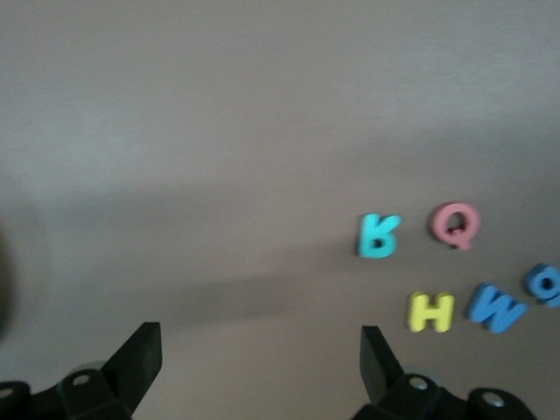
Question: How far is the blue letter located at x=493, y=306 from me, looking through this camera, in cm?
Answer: 26.6 cm

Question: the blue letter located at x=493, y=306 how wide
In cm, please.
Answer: 3.7 cm

